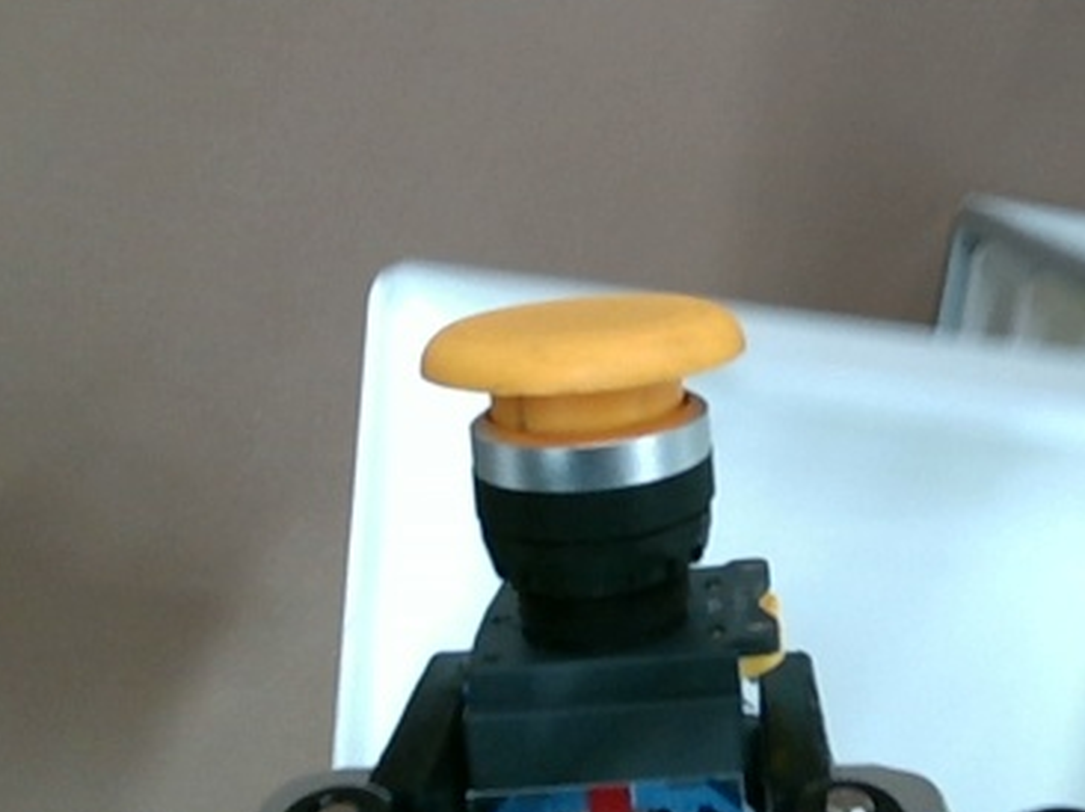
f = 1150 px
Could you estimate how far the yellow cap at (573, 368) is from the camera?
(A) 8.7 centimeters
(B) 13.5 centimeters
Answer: (B) 13.5 centimeters
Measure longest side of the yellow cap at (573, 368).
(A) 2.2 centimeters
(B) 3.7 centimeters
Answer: (B) 3.7 centimeters
